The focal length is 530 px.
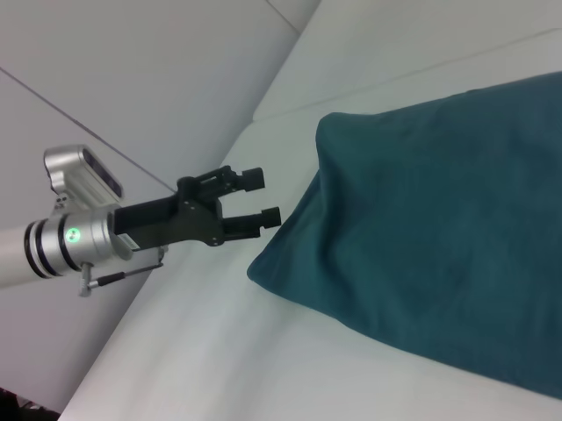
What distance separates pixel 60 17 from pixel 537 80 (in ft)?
2.326

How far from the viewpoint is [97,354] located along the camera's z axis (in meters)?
0.883

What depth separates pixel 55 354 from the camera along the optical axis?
2.808 feet

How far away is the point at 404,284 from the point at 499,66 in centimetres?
22.0

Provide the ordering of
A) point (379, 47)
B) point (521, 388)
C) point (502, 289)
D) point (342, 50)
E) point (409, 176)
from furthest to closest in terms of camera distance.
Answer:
point (342, 50) > point (379, 47) > point (409, 176) > point (502, 289) > point (521, 388)

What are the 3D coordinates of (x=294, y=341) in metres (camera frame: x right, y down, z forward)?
(0.007, 0.114, 0.470)

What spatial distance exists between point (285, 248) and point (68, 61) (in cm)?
51.9

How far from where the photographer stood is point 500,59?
479 millimetres

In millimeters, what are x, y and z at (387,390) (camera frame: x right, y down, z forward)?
(68, 120, 358)

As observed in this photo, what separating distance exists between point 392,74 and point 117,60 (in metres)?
0.484

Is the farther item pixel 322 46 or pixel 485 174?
pixel 322 46

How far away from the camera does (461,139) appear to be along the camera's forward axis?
45.3cm

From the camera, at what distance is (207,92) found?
0.962 m

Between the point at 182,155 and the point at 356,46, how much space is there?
0.368 metres

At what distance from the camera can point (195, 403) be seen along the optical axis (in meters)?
0.540

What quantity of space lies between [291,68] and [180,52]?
0.196 m

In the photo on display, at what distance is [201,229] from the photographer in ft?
1.524

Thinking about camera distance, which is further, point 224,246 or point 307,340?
point 224,246

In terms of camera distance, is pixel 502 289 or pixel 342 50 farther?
pixel 342 50

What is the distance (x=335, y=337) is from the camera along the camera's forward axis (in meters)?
0.431

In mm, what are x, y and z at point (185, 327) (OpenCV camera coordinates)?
(-126, 145, 668)

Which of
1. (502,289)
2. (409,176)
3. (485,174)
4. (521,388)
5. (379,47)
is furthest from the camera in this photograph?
(379,47)

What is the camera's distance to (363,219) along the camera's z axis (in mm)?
490
